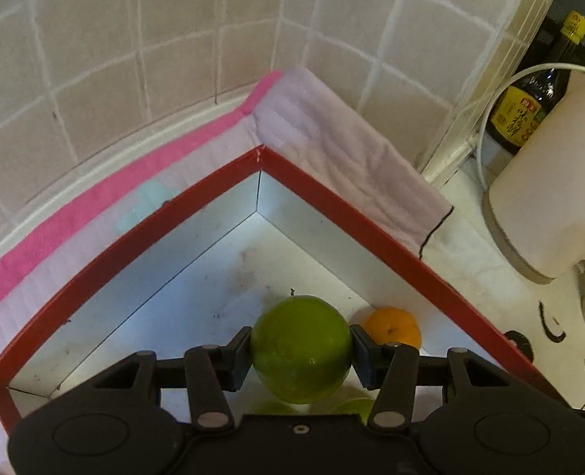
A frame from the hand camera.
- Ranking the green fruit at pixel [301, 355] and the red-rimmed box at pixel [380, 236] by distance from the camera, which comes out farther? Answer in a sentence.
- Given the green fruit at pixel [301, 355] and the red-rimmed box at pixel [380, 236], the farther one from the lens is the red-rimmed box.
- Estimate how far from the lens the loose orange at pixel [392, 327] is. Answer in a sentence.
- The estimated depth of the loose orange at pixel [392, 327] from the camera is 16.9 cm.
- In this image, is point [179, 182] over 40 cm away from the camera? Yes or no?
- No
- For this image, determine the depth of point [193, 287]. Tell me briefly.
- Point [193, 287] sits 19.4 cm from the camera.
- Which is closer to the camera if you compare point [219, 337] and point [97, 162]? Answer in a sentence.
- Checking point [219, 337] against point [97, 162], the one with less depth is point [219, 337].
- Quick one: point [468, 57] nearer the lens than point [268, 124]? Yes or no?
- Yes
- Estimate how far from the lens point [333, 137] is. Tell me briefly.
- Point [333, 137] is at a depth of 23.7 cm.
